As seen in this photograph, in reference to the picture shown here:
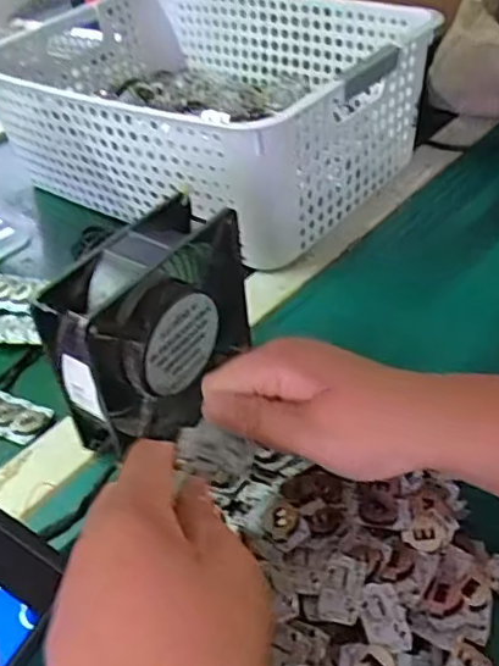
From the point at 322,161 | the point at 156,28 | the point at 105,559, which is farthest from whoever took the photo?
the point at 156,28

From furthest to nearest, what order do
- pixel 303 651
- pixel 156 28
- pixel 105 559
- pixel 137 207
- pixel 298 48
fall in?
pixel 156 28, pixel 298 48, pixel 137 207, pixel 303 651, pixel 105 559

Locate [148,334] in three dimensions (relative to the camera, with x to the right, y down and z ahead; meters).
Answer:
(-0.053, 0.001, 0.360)

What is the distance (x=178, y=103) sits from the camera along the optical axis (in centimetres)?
67.8

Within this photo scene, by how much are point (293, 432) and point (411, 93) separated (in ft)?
1.270

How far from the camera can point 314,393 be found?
305 millimetres

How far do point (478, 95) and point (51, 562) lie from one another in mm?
558

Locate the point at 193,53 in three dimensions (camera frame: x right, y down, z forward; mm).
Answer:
(-63, -316, 772)

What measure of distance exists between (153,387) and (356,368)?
119 mm

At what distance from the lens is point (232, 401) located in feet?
1.055

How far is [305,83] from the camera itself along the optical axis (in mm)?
697

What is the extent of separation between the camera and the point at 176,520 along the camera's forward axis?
0.251 m

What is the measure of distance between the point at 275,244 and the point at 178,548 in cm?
31.9

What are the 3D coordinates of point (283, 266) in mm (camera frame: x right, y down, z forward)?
(27, -52, 531)

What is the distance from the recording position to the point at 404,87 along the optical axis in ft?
1.846

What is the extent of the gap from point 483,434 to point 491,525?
0.070 m

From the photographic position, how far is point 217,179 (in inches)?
19.08

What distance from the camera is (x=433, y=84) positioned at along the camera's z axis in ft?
2.293

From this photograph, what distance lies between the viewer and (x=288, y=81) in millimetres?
714

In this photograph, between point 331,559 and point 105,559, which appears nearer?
point 105,559

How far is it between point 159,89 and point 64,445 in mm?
447

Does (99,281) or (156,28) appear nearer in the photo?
(99,281)

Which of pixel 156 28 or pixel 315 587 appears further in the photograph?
pixel 156 28
